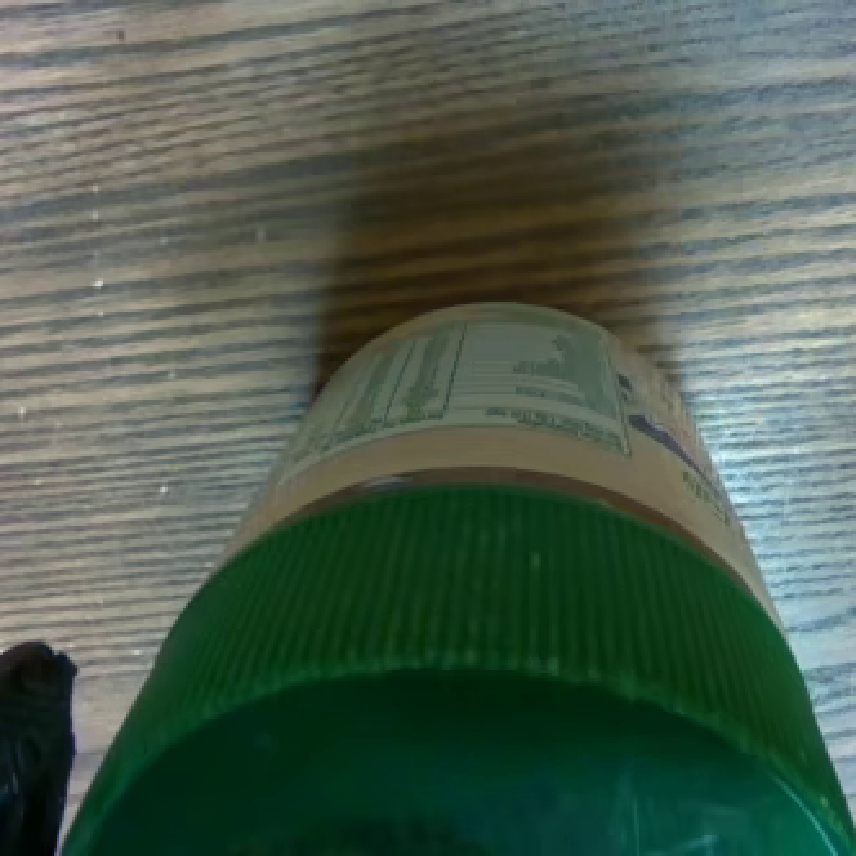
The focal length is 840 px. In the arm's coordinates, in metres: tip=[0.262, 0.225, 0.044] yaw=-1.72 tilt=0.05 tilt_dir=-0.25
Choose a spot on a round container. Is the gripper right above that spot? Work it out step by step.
Round container: pixel (478, 666)
Where the gripper would land: (507, 479)
Offset right in the picture ≈ -0.001 m
Offset up in the picture ≈ 0.029 m, after correcting for the viewing angle (in raw pixels, the point is below the landing spot)
Picture right, in the arm's axes = (cos(yaw), sin(yaw)) = (cos(-1.72), sin(-1.72)) = (-0.149, -0.989)
Picture up, in the arm's axes = (-sin(yaw), cos(yaw)) = (0.989, -0.149)
Move = offset right · picture right + offset up · picture up = -0.001 · (-0.149, -0.989) + 0.029 · (0.989, -0.149) = (0.029, -0.003) m
Target = tip + move = (0.262, 0.225) + (0.029, -0.003) = (0.291, 0.222) m
Length of the move = √(0.029² + (-0.003)²) = 0.029 m
Lined up (within 0.02 m)? 0.029 ≥ 0.02, so no
